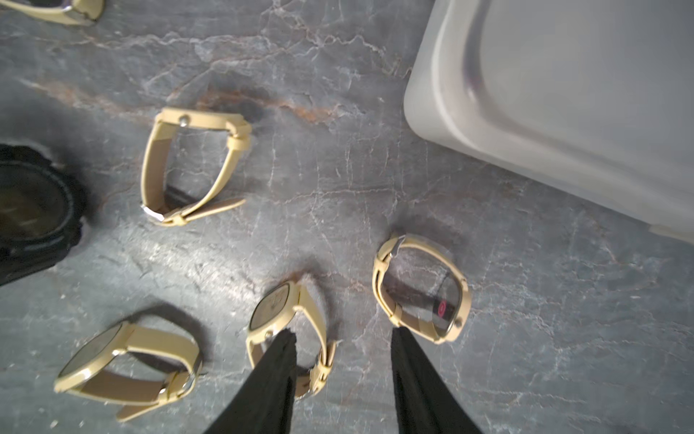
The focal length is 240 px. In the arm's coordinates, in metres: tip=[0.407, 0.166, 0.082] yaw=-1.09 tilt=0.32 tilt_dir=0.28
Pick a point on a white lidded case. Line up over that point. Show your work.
White lidded case: pixel (564, 93)
Where the gripper would land: (336, 273)
Offset right in the picture ≈ 0.065 m
Offset up in the picture ≈ 0.087 m
Picture right, in the arm's axes = (cos(yaw), sin(yaw)) = (cos(-1.09), sin(-1.09)) = (0.462, -0.887)
Picture up, in the arm's axes = (-sin(yaw), cos(yaw)) = (0.887, 0.462)
Move = offset right × picture right + offset up × picture up = 0.065 × (0.462, -0.887) + 0.087 × (0.887, 0.462) = (0.107, -0.017) m
Target = tip + move = (0.407, 0.166) + (0.107, -0.017) = (0.514, 0.149) m
Length of the move = √(0.107² + (-0.017)²) = 0.108 m
Lined up before the move (within 0.02 m)? 0.108 ≥ 0.02, so no
